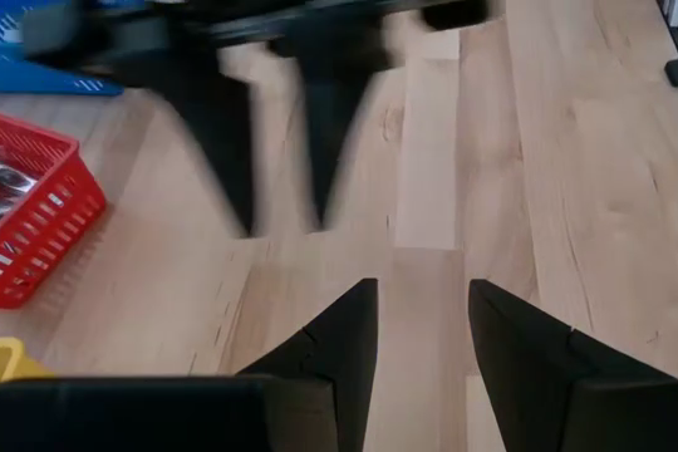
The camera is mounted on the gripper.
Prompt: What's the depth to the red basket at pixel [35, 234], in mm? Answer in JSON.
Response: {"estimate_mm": 244}

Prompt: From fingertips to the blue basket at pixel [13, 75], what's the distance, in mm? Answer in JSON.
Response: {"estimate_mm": 413}

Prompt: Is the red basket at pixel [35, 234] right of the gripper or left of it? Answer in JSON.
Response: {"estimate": "left"}

